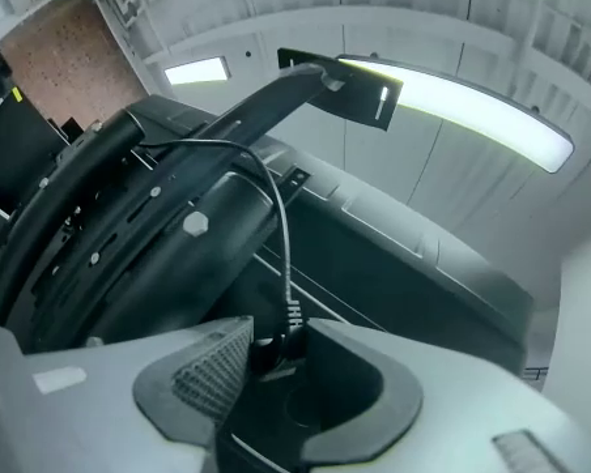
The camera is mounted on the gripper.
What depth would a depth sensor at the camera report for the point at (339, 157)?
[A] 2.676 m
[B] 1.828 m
B
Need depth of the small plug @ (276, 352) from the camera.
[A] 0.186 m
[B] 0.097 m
B
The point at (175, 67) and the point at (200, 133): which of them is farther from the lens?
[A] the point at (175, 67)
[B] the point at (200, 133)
A
